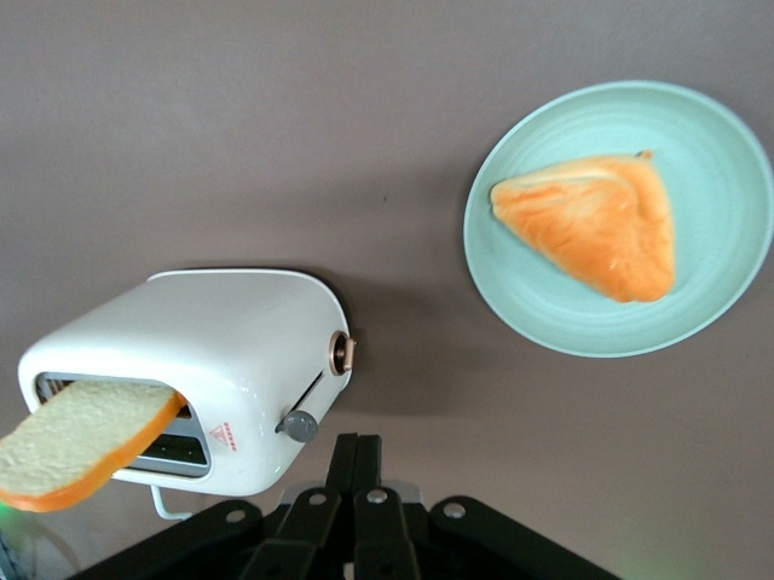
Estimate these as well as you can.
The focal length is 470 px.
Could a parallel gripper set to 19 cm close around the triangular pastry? Yes
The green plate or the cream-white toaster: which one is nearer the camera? The cream-white toaster
